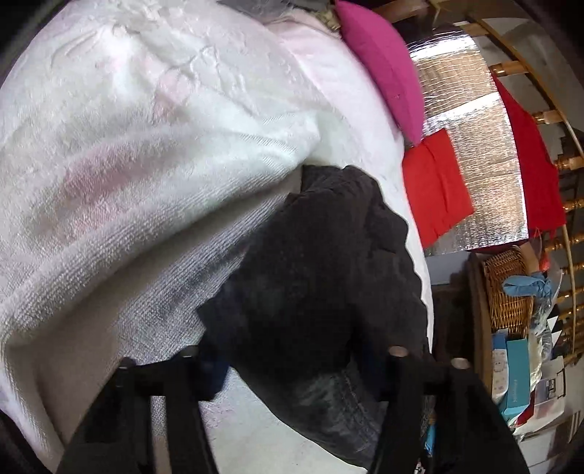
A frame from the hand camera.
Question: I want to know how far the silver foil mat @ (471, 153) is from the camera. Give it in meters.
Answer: 0.656 m or so.

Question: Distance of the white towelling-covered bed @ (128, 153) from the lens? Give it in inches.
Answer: 3.5 in, roughly.

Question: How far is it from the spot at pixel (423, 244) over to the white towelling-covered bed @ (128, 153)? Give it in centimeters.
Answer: About 94.1 cm apart.

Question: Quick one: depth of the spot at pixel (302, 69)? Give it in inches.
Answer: Looks like 13.5 in.

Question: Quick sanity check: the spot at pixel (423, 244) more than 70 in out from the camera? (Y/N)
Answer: N

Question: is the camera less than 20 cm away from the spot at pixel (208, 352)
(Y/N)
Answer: Y

